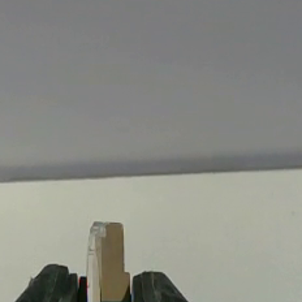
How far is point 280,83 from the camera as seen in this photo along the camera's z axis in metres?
0.226

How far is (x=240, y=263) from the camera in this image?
0.317m

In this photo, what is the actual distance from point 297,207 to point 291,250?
0.078 feet

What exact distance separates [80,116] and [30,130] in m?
0.052

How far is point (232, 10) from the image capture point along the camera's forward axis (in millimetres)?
183

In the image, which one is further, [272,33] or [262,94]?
[262,94]

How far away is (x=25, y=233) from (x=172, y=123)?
0.211 m

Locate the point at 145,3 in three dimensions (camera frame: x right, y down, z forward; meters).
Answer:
(-0.002, -0.047, 0.186)

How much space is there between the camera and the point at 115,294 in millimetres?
135

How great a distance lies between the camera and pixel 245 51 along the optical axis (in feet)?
0.675

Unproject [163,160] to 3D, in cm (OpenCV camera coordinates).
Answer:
(0.7, 0.7, 36.0)

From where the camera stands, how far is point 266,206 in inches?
12.62

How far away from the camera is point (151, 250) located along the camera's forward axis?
360 mm

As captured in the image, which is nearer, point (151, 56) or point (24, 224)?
point (151, 56)

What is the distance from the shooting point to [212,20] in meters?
0.190

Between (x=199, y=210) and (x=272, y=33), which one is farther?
(x=199, y=210)
